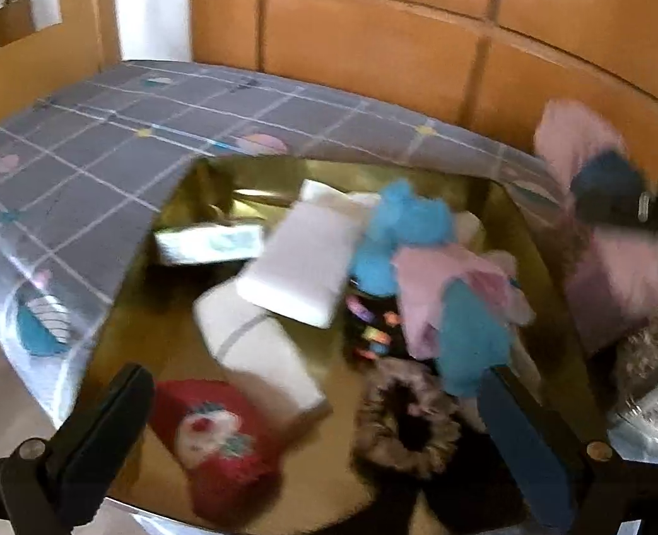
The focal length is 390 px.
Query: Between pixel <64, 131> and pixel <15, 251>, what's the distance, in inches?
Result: 10.7
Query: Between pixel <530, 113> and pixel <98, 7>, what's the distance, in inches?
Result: 72.8
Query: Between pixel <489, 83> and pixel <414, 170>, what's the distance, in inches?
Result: 11.4
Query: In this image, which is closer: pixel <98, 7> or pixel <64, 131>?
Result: pixel <64, 131>
